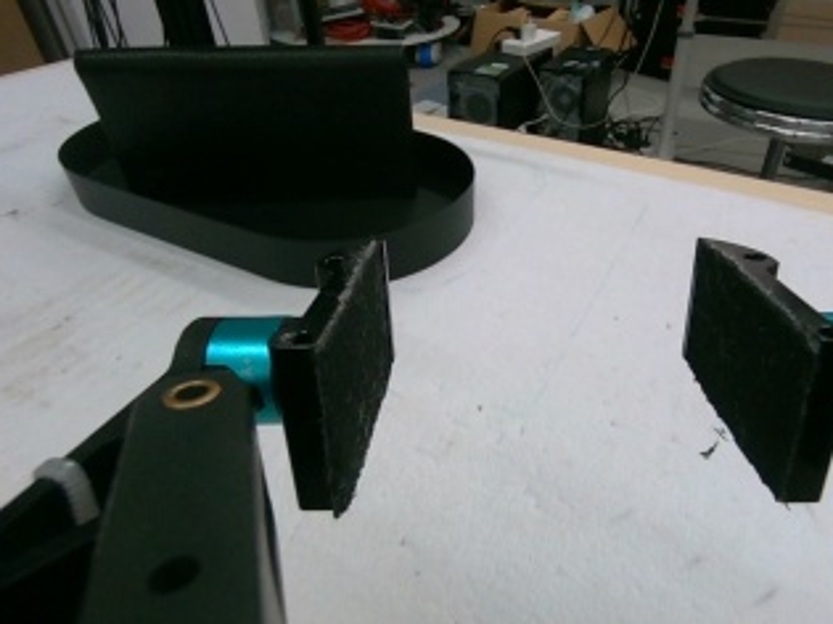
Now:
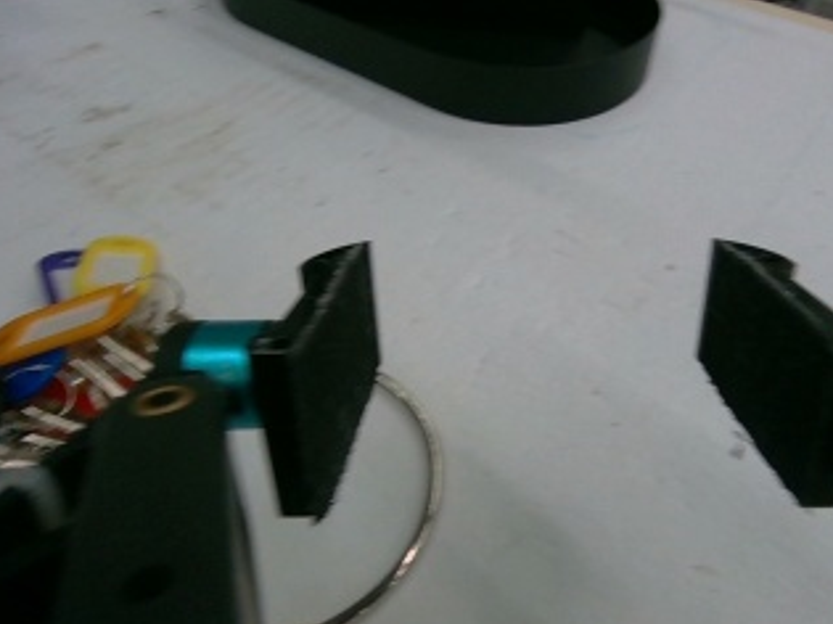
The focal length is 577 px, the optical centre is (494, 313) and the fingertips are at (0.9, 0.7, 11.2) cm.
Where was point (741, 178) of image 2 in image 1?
[550, 313]
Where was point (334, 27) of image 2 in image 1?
[177, 217]
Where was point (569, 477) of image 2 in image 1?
out of view
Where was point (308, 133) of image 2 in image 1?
[149, 318]
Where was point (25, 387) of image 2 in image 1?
out of view
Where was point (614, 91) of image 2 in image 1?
[444, 244]
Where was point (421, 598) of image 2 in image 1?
out of view
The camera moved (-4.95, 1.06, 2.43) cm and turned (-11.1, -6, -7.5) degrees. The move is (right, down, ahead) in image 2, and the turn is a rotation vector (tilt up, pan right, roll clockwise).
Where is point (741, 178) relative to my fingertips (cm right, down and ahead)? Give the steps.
Match in image 1: (550, 313)
Lens distortion: small
Without the rotation = (550, 313) rotated by (11.1, 6, 7.5) degrees = (620, 211)
Parallax in x = 620 - 741 = -121 px
Pixels from centre = 620 - 494 = 126 px
Depth = (focal length * move right - pixels from centre * move ahead) / parallax = (577 * (-4.95) - 126 * 2.43) / (-121) = (-2856.15 - 306.18) / (-121) = -3162.33 / (-121) = 26.1 cm
Right of the camera = (x - centre x) * depth / focal length = (741 - 494) * 26.1 / 577 = 11.2 cm
Down from the camera = (y - centre y) * depth / focal length = (178 - 313) * 26.1 / 577 = -6.1 cm
From the fingertips = (right, down, depth) - fingertips = (11.2, -6.1, 26.1) - (0.9, 0.7, 11.2) = (10.3, -6.8, 14.9) cm
Between the fingers? no
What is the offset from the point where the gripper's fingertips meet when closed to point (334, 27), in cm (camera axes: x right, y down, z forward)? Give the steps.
Match in image 1: (177, 217)
Lens distortion: small
Without the rotation = (177, 217) rotated by (11.1, 6, 7.5) degrees = (258, 67)
Parallax in x = 258 - 334 = -76 px
Pixels from centre = 258 - 494 = -236 px
Depth = (focal length * move right - pixels from centre * move ahead) / parallax = (577 * (-4.95) - (-236) * 2.43) / (-76) = (-2856.15 - (-573.48)) / (-76) = -2282.67 / (-76) = 30.0 cm
Right of the camera ≈ -8.4 cm
Down from the camera ≈ -15.0 cm
From the fingertips = (right, down, depth) - fingertips = (-8.4, -15.0, 30.0) - (0.9, 0.7, 11.2) = (-9.3, -15.7, 18.8) cm
Between the fingers? no
